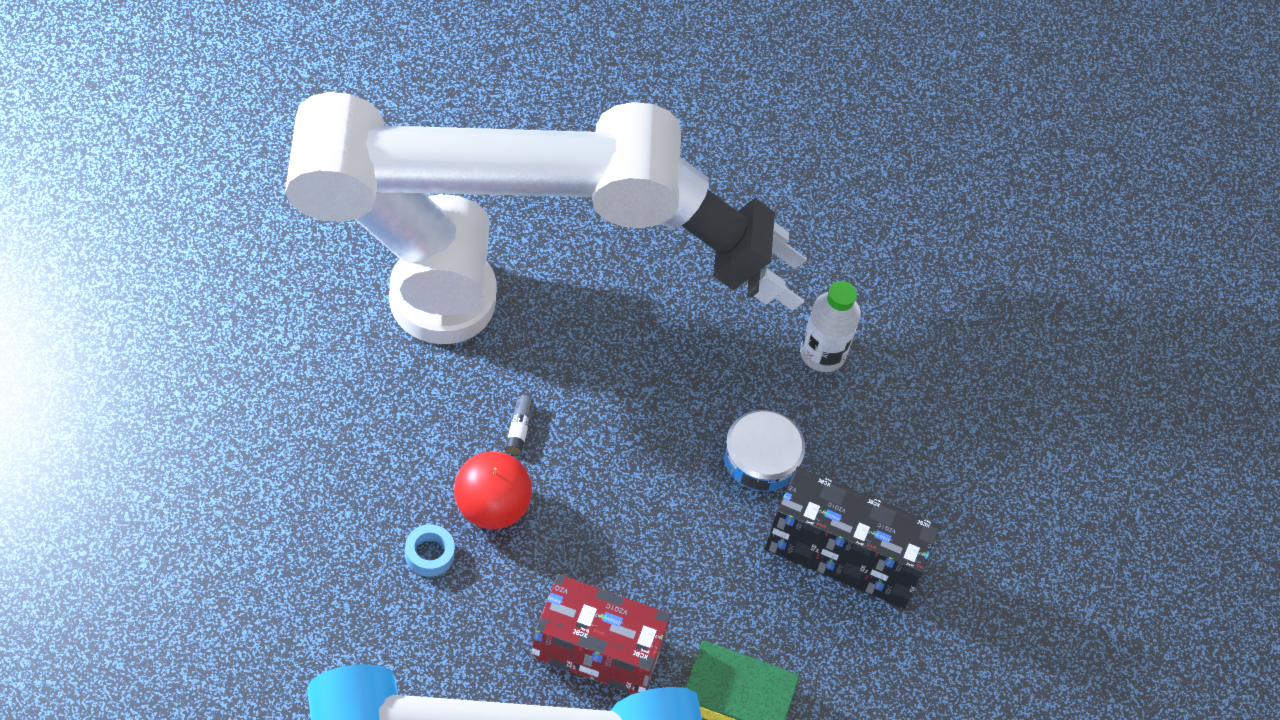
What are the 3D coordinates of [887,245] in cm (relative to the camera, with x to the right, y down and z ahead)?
(28.5, -13.2, 261.7)

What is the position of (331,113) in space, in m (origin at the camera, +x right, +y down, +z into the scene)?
(-0.308, -0.246, 2.268)

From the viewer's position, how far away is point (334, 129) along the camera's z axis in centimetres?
225.8

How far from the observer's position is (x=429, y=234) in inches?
93.22

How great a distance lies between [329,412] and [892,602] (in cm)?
63.1

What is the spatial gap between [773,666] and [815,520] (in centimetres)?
15.4

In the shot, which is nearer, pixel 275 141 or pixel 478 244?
pixel 478 244

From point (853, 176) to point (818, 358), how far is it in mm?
275

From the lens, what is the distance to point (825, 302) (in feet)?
8.012

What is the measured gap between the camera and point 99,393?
241.2cm

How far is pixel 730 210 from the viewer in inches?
94.38

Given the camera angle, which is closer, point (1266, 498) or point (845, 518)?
point (845, 518)

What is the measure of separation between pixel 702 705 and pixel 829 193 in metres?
0.679

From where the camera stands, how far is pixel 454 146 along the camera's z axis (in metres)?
2.289

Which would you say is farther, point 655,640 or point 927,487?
point 927,487

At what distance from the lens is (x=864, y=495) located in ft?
7.678

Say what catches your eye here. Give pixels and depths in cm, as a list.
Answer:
- can [763, 450]: 241.9 cm
- box [851, 537]: 231.3 cm

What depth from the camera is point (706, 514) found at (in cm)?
241.2
